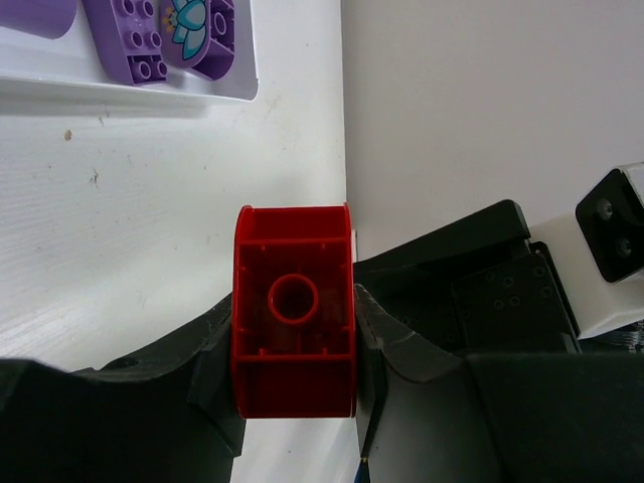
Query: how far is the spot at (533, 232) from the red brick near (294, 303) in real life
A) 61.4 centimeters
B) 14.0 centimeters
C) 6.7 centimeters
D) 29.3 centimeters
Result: B)
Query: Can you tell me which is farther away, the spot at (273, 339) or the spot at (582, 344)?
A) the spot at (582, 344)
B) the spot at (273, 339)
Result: A)
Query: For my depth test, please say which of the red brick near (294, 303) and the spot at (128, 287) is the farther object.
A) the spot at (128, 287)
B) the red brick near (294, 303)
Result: A)
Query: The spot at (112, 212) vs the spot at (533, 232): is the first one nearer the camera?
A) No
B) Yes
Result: A)
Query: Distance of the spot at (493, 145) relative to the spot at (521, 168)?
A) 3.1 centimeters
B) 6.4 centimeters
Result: B)
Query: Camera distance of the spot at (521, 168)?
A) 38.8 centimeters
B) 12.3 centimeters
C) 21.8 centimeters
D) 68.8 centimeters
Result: D)
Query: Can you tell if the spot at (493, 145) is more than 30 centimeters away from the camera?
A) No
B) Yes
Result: B)
